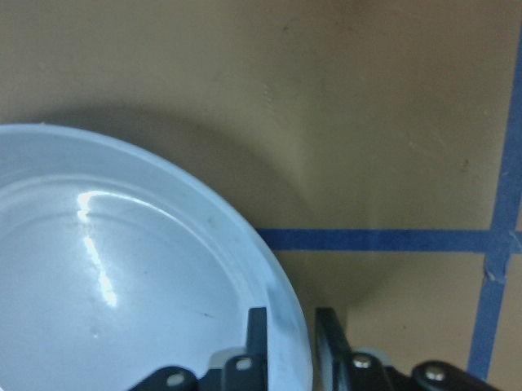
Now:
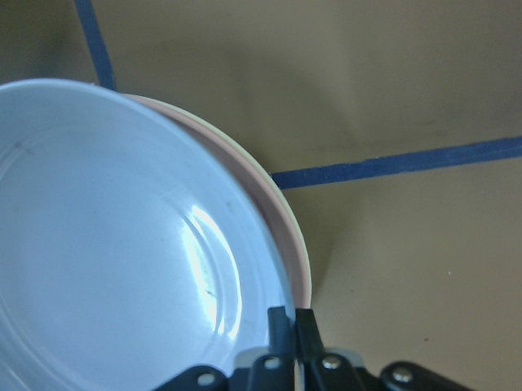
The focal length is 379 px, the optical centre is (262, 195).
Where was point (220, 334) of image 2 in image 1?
out of view
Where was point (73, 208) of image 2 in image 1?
out of view
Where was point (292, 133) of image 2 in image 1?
out of view
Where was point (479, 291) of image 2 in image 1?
out of view
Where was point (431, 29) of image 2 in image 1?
out of view
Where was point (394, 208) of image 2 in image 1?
out of view
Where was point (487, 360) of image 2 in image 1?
out of view
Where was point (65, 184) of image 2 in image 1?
out of view
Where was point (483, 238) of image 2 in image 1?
out of view
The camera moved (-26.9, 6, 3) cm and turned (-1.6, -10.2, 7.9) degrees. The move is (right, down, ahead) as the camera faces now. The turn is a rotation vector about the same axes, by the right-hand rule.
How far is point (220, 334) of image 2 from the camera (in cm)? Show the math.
In image 1: out of view, so can't triangulate
Estimated depth ≈ 20.0 cm
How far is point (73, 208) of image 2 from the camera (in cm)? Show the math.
In image 1: out of view, so can't triangulate
Estimated depth ≈ 20.7 cm
